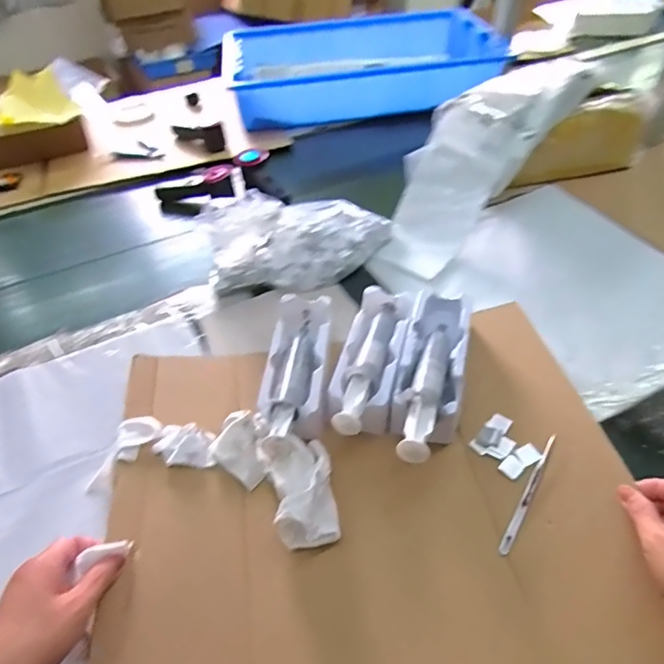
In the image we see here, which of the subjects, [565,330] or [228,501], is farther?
[565,330]

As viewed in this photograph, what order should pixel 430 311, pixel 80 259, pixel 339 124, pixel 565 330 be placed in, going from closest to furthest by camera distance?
pixel 430 311
pixel 565 330
pixel 80 259
pixel 339 124

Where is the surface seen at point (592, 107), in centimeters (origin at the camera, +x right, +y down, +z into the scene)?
(44.4, -38.1, 84.4)

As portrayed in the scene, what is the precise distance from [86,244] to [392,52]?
0.995 meters

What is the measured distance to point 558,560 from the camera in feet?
1.487

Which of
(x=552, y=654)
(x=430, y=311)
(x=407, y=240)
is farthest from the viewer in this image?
(x=407, y=240)

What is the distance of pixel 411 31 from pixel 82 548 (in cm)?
143.9

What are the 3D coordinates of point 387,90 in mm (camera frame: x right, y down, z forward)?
(128, -552, 1132)

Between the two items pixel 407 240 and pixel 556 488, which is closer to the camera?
pixel 556 488

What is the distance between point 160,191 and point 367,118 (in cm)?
49.8

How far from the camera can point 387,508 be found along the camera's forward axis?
503 millimetres

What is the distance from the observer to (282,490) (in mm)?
475

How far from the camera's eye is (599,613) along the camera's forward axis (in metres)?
0.416

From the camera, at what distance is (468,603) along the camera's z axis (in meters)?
0.442

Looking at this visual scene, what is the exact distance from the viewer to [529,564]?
457 mm

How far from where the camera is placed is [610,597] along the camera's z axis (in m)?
0.422

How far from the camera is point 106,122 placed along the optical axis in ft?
3.960

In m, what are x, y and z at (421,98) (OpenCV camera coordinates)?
(0.203, -0.528, 1.122)

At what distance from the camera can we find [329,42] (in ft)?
4.552

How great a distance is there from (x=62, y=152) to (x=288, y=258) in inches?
28.98

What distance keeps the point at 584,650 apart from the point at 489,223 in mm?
613

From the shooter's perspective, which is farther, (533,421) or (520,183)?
(520,183)

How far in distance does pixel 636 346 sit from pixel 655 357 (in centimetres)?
2.8
